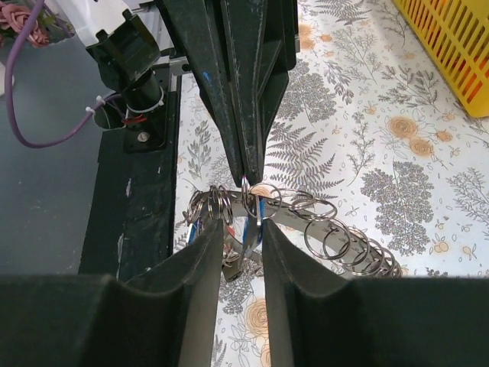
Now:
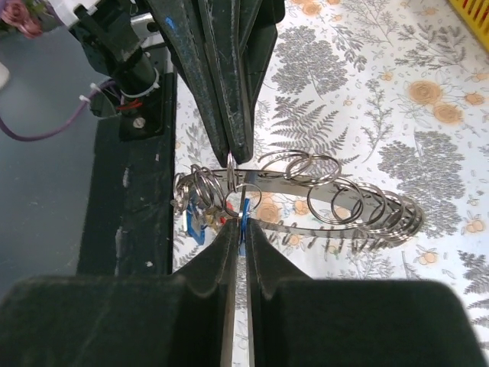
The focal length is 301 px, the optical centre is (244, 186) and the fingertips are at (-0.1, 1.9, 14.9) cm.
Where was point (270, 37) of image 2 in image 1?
[283, 83]
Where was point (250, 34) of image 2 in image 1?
[267, 83]
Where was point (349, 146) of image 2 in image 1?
[336, 170]
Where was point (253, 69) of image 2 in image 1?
[267, 109]
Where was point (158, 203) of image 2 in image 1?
[159, 213]
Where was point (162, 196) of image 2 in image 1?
[163, 207]
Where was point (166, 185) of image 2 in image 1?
[167, 197]
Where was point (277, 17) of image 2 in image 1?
[289, 67]
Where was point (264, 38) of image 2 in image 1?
[277, 83]
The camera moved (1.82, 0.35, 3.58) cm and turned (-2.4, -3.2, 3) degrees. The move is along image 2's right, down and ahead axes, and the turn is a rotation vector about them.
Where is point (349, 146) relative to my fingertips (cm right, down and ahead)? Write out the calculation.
Match in image 1: (336, 170)
Lens distortion: small
With the camera's turn undone = (336, 170) rotated by (2.4, 3.2, -3) degrees = (354, 152)
Parallax in y = 152 − 146 = 6 px, too small to triangulate
Depth by eye ≈ 36.6 cm
Right of the camera = (x − centre x) × depth ÷ focal length = (349 − 244) × 36.6 ÷ 301 = 12.8 cm
Down from the camera = (y − centre y) × depth ÷ focal length = (146 − 186) × 36.6 ÷ 301 = -4.9 cm
From the fingertips = (right, down, depth) − fingertips = (12.8, -4.9, 36.6) − (-0.1, 1.9, 14.9) = (12.9, -6.8, 21.7) cm
Would the fingertips close on that exact spot? no
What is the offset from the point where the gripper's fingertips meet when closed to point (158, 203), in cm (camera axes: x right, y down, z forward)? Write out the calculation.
Match in image 1: (159, 213)
Lens distortion: small
With the camera's turn undone = (159, 213) rotated by (2.4, 3.2, -3) degrees = (178, 204)
Parallax in x = 178 − 158 = 20 px
Pixels from centre = 178 − 244 = -66 px
Depth = (focal length × move right − pixels from centre × move ahead) ÷ parallax = (301 × 1.82 − (-66) × 3.58) ÷ 20 = (547.82 − (-236.28)) ÷ 20 = 784.1 ÷ 20 = 39.2 cm
Right of the camera = (x − centre x) × depth ÷ focal length = (158 − 244) × 39.2 ÷ 301 = -11.2 cm
Down from the camera = (y − centre y) × depth ÷ focal length = (203 − 186) × 39.2 ÷ 301 = 2.2 cm
From the fingertips = (right, down, depth) − fingertips = (-11.2, 2.2, 39.2) − (-0.1, 1.9, 14.9) = (-11.1, 0.3, 24.3) cm
Would the fingertips close on that exact spot? no
